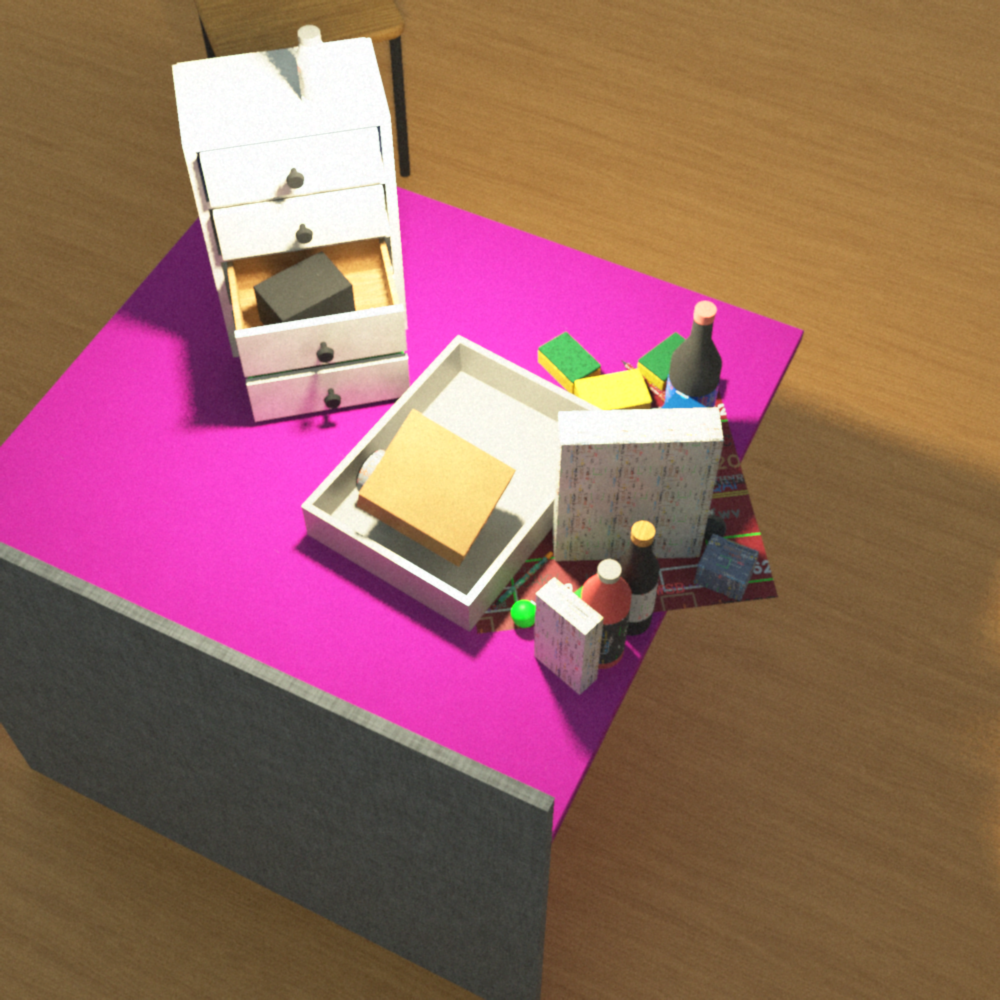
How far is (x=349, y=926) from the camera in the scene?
8.452 ft

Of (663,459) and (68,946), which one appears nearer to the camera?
(663,459)

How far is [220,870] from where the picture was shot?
266.2 centimetres

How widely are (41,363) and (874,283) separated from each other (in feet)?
6.523

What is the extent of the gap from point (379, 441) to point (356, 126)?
0.473m

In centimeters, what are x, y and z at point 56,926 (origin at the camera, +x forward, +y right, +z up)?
(260.4, -80.1, -77.0)

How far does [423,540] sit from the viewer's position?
2082 mm

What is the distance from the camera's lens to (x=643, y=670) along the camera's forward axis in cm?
289.5

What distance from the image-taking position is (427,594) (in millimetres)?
2078

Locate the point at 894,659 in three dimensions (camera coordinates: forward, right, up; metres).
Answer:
(2.907, 0.796, -0.322)

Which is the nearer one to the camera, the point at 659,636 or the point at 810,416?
the point at 659,636

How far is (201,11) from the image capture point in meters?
3.360

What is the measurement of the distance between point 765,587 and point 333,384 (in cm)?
73.2

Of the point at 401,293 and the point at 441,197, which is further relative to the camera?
the point at 441,197

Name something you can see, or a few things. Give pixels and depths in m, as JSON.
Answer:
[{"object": "box", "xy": [634, 480], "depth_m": 1.985}]

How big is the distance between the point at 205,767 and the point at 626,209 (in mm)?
1969

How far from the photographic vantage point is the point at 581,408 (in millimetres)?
2229

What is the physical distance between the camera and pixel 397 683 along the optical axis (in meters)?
2.037
